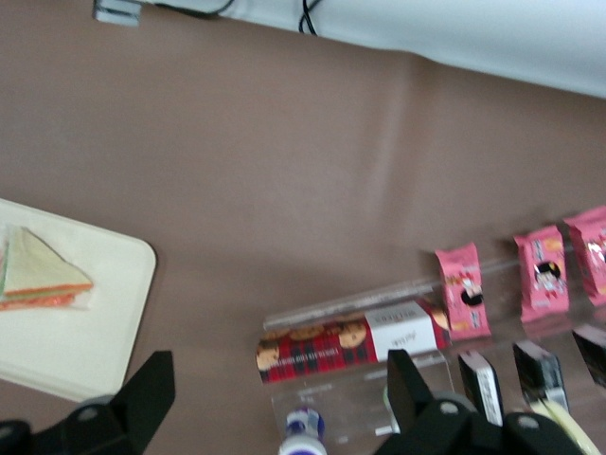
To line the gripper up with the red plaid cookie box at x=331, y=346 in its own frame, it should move 3.8 centimetres to the right and 12.7 centimetres down.
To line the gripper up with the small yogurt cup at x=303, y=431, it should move 0.4 centimetres to the right and 21.3 centimetres down.
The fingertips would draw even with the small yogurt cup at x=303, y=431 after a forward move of 23.7 centimetres.
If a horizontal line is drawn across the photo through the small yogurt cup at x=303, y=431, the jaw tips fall above it.
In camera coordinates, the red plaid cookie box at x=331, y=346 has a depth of 44.3 centimetres.
